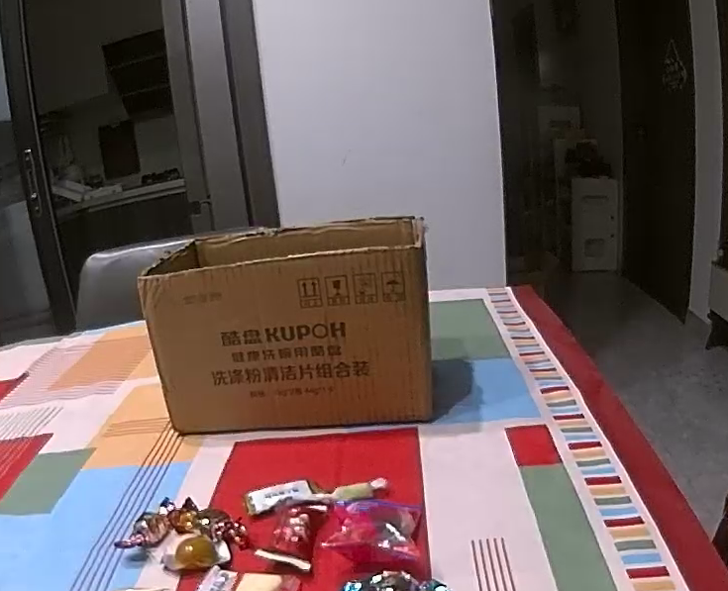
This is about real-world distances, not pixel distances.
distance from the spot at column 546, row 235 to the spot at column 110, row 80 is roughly 2.92 meters
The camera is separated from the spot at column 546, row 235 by 3.73 meters.
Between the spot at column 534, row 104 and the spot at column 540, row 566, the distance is 3.99 meters.
